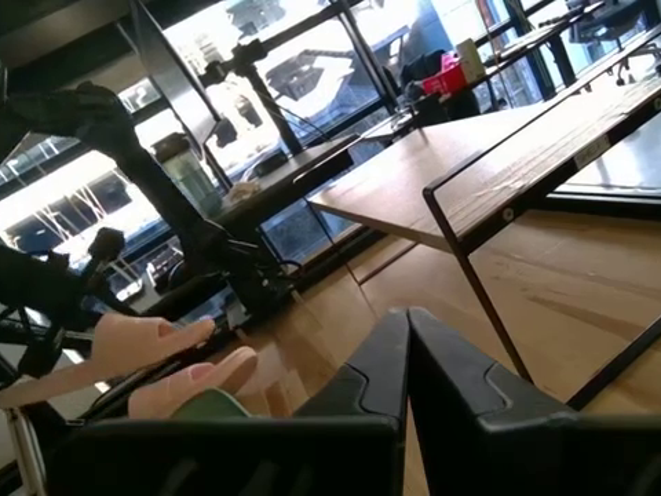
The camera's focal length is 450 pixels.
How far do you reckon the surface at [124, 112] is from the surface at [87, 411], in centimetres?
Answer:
50.4 centimetres
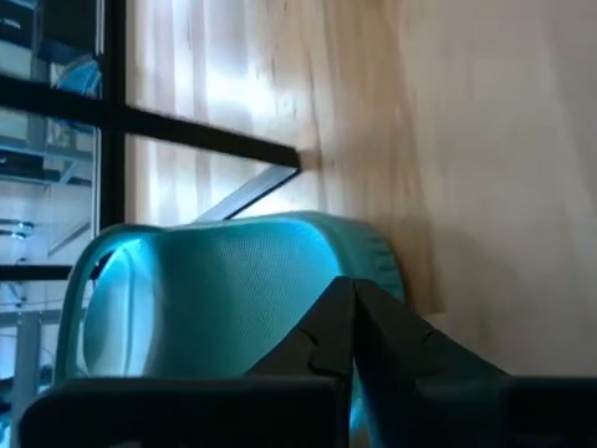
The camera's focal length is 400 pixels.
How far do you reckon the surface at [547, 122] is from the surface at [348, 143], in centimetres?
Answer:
6.8 centimetres
